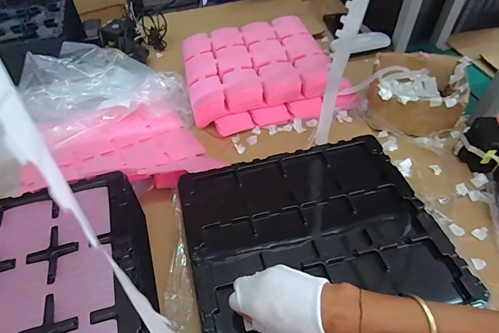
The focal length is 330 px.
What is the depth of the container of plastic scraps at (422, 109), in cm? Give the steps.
Opposite edges: (365, 94), (469, 94)
Actual size ≈ 21.7 cm
Size in pixels = 469 - 365 = 104 px
Depth = focal length * actual size / size in pixels = 330 * 21.7 / 104 = 68.9 cm
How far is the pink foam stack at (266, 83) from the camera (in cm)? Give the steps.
Opposite edges: (188, 89), (330, 60)
Actual size ≈ 34.3 cm
Size in pixels = sqrt((330 - 188)^2 + (89 - 60)^2) = 145 px
Depth = focal length * actual size / size in pixels = 330 * 34.3 / 145 = 78.1 cm
